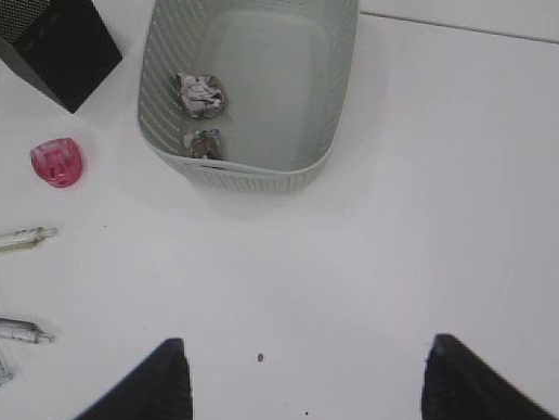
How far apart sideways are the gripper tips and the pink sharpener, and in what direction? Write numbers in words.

left: eight inches

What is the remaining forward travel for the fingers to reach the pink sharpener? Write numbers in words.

fourteen inches

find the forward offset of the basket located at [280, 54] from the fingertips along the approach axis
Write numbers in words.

seventeen inches

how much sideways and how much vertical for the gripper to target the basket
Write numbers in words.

left: one inch, then up: one inch

